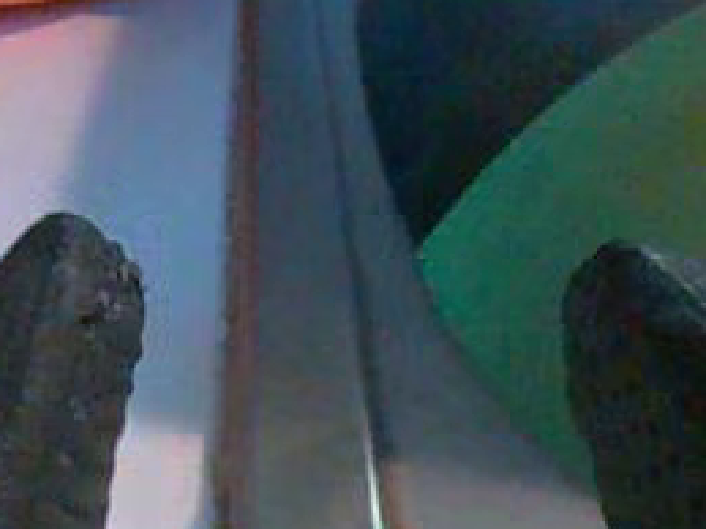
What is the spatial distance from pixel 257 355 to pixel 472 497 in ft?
0.129

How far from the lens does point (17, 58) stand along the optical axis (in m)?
0.257

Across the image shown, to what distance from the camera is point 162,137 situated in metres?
0.239

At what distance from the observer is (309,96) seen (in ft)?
0.867

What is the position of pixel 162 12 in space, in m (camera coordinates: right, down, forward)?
(-0.052, -0.068, 0.295)

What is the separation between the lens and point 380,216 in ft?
0.756

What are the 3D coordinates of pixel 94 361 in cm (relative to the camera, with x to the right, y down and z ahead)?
(-2.0, 0.8, 8.4)

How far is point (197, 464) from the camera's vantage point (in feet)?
0.504

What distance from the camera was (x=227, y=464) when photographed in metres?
0.155

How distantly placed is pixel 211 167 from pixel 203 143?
1.1 centimetres

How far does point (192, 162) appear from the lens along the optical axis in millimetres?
232

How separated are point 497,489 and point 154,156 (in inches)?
4.25

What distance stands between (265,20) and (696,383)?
23.5 centimetres

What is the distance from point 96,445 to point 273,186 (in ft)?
0.478

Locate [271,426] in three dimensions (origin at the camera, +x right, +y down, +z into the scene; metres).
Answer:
(-0.012, 0.023, 0.158)

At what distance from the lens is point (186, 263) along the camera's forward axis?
0.198 meters

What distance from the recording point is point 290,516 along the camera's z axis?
144 mm
